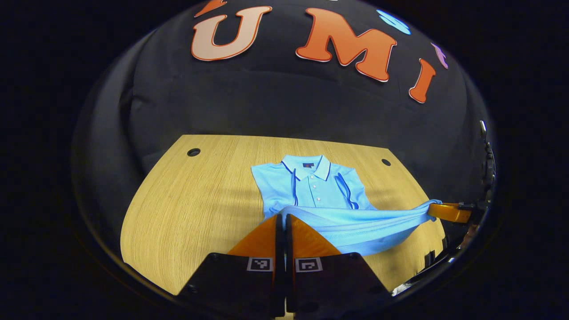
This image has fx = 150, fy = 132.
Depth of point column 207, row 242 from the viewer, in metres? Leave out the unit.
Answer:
0.236
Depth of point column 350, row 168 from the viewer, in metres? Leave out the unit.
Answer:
0.491
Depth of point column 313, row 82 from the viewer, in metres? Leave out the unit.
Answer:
0.386
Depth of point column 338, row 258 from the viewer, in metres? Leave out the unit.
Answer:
0.061
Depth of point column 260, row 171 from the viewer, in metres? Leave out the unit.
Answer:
0.439
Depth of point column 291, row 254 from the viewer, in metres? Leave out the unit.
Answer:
0.076
